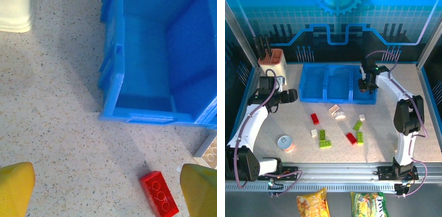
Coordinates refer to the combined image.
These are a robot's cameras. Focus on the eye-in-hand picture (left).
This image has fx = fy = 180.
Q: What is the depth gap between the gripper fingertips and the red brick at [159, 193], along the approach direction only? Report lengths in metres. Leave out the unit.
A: 0.109
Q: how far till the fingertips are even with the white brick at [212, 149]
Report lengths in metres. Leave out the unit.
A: 0.171
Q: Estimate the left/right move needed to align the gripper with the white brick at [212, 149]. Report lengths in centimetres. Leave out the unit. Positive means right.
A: 18.2
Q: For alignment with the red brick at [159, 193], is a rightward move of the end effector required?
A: Yes
